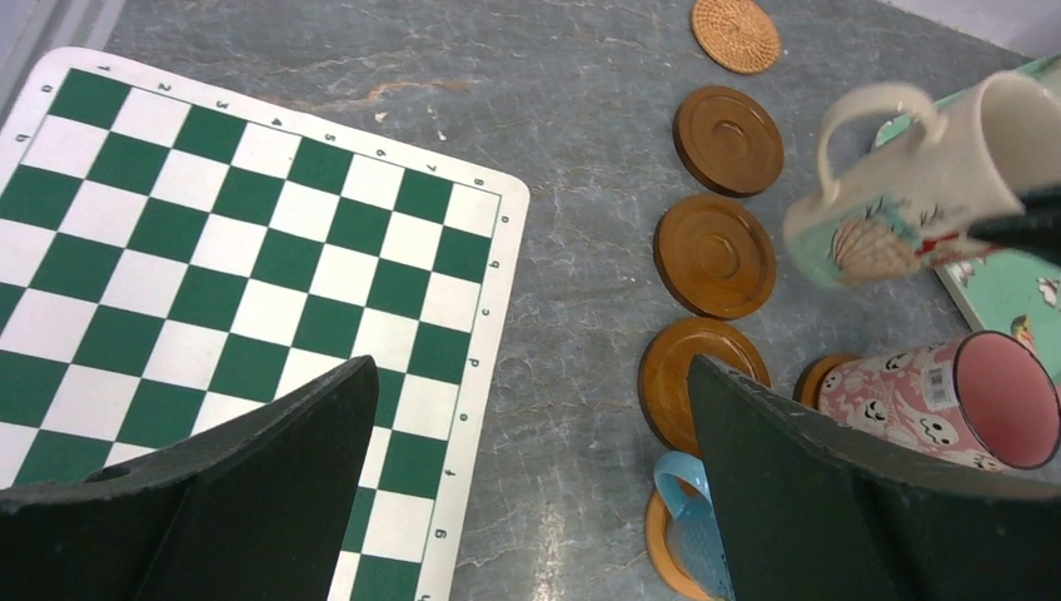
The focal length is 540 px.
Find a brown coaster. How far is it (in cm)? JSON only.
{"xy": [712, 249], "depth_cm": 45.0}
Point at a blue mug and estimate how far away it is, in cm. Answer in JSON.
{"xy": [695, 537], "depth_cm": 31.5}
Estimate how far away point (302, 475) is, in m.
0.101
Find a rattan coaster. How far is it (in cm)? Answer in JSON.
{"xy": [735, 30], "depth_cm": 53.6}
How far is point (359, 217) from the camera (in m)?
0.379
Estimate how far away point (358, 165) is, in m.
0.390
